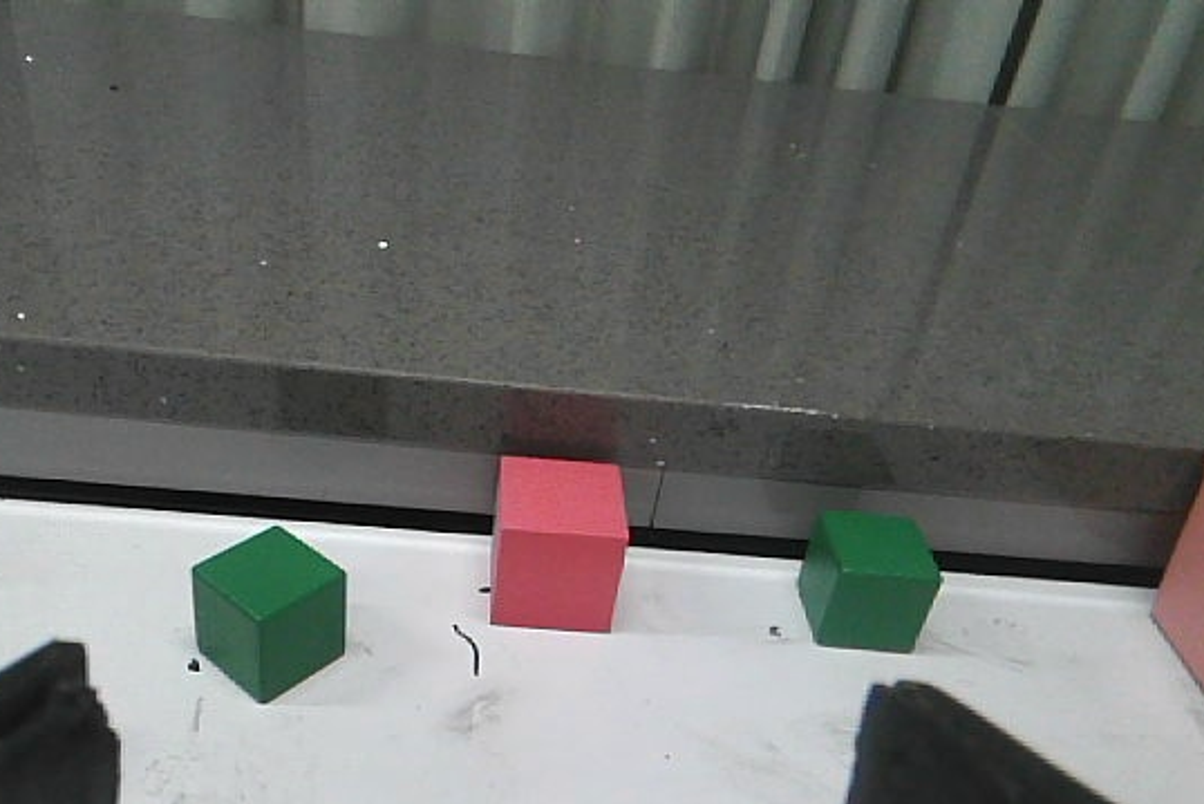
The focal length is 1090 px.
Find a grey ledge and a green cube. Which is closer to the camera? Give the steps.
Grey ledge: at (459, 249), depth ≈ 65.6 cm
Green cube: at (267, 612), depth ≈ 45.2 cm
Compare the depths: 45.2 < 65.6
Answer: green cube
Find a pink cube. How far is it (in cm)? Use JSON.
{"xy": [560, 538], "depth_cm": 49.9}
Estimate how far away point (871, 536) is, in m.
0.54
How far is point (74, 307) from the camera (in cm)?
55.1
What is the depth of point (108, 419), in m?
0.55
